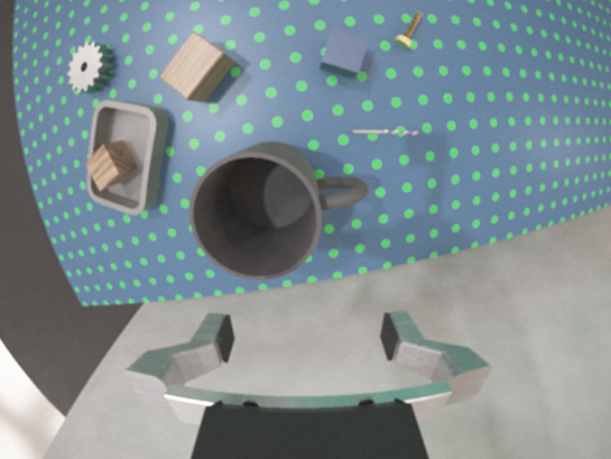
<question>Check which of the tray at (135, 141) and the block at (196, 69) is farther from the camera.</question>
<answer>tray</answer>
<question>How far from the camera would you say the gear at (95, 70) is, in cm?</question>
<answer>18.1</answer>
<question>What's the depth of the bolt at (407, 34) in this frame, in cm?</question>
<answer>18.5</answer>
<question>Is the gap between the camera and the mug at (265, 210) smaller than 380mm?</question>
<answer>Yes.</answer>
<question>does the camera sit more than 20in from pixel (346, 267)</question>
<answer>No.</answer>
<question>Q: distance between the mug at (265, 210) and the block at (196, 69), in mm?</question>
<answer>140</answer>
